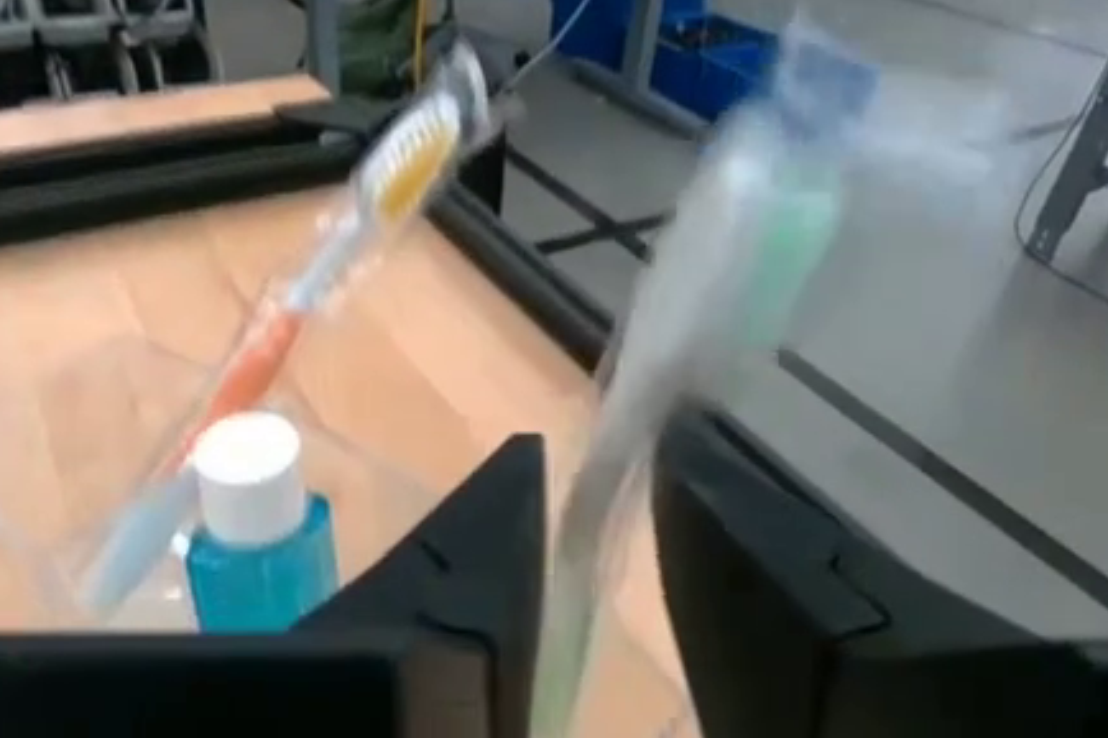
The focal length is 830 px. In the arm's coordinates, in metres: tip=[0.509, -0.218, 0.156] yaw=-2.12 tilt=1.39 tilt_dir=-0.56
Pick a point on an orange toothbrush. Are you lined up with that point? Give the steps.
Orange toothbrush: at (271, 346)
Where the gripper would land if lowered vertically: below the picture
Error right in the picture ~ -0.069 m
Error up in the picture ~ 0.089 m
Picture right, in the arm's axes = (cos(yaw), sin(yaw)) = (cos(-2.12), sin(-2.12)) = (-0.522, -0.853)
Picture up, in the arm's axes = (-sin(yaw), cos(yaw)) = (0.853, -0.522)
Move = error right * picture right + error up * picture up = -0.069 * (-0.522, -0.853) + 0.089 * (0.853, -0.522) = (0.112, 0.012) m
Goal = tip + move = (0.509, -0.218) + (0.112, 0.012) = (0.621, -0.206) m
Distance to move = sqrt(0.112**2 + 0.012**2) = 0.113 m
Lined up (within 0.02 m)? 0.113 >= 0.02, so no
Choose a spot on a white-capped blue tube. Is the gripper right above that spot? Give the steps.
White-capped blue tube: at (254, 519)
Where the gripper would land if lowered vertically: below the picture
Error right in the picture ~ -0.064 m
Error up in the picture ~ 0.047 m
Picture right, in the arm's axes = (cos(yaw), sin(yaw)) = (cos(-2.12), sin(-2.12)) = (-0.522, -0.853)
Picture up, in the arm's axes = (-sin(yaw), cos(yaw)) = (0.853, -0.522)
Move = error right * picture right + error up * picture up = -0.064 * (-0.522, -0.853) + 0.047 * (0.853, -0.522) = (0.073, 0.030) m
Goal = tip + move = (0.509, -0.218) + (0.073, 0.030) = (0.582, -0.188) m
Distance to move = sqrt(0.073**2 + 0.030**2) = 0.079 m
Lined up (within 0.02 m)? 0.079 >= 0.02, so no
